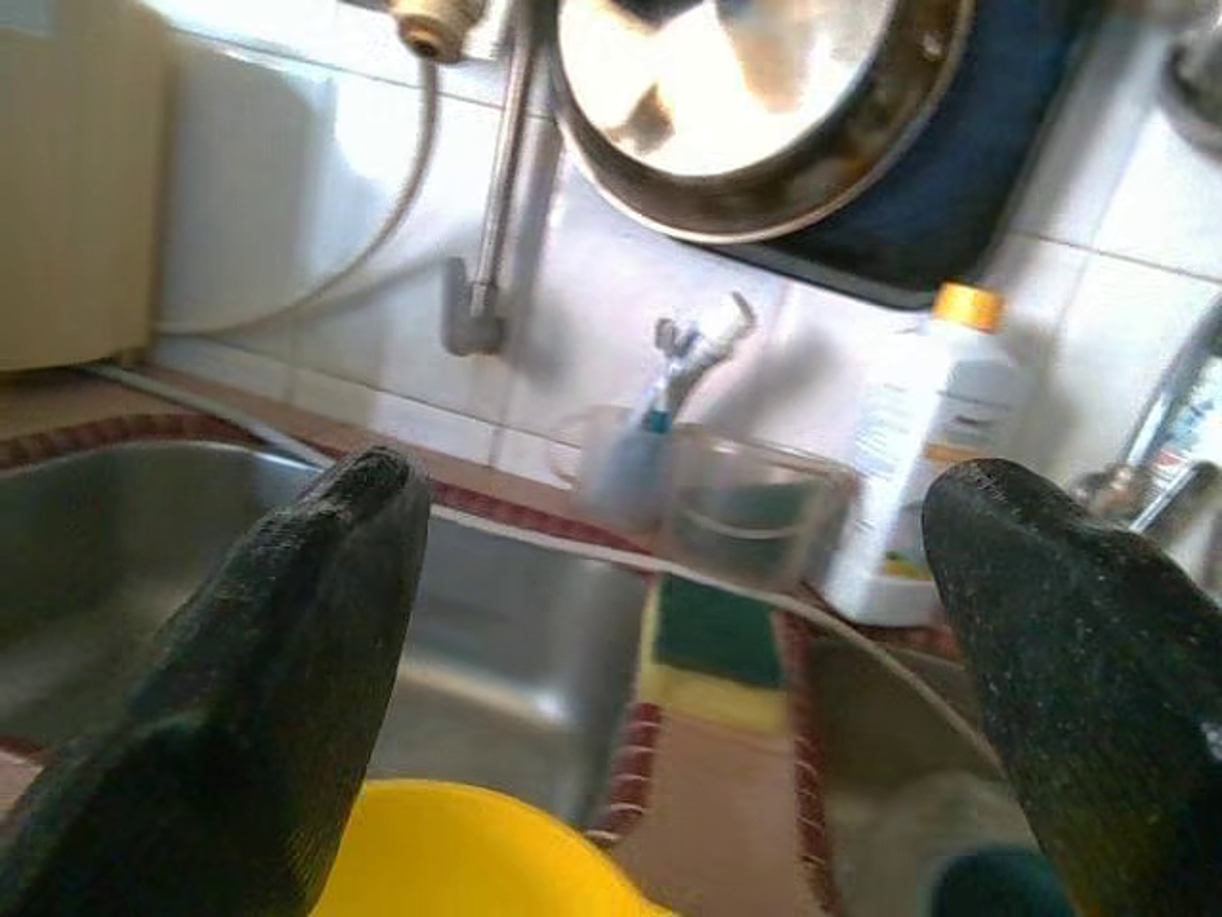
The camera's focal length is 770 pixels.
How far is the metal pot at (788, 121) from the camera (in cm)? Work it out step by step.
Actual span ≈ 23.7 cm
Opposite edges: (562, 121), (925, 121)
Span in the image = 925 − 562 = 363 px
Distance = focal length × actual span / span in the image = 770 × 23.7 / 363 = 50.3 cm
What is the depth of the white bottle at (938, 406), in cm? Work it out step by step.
Actual span ≈ 22.4 cm
Opposite edges: (855, 620), (984, 291)
Span in the image = √((984 − 855)² + (620 − 291)²) = 353 px
Distance = focal length × actual span / span in the image = 770 × 22.4 / 353 = 48.9 cm
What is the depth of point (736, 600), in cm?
43.6
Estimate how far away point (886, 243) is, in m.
0.506
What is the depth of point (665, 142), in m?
0.491
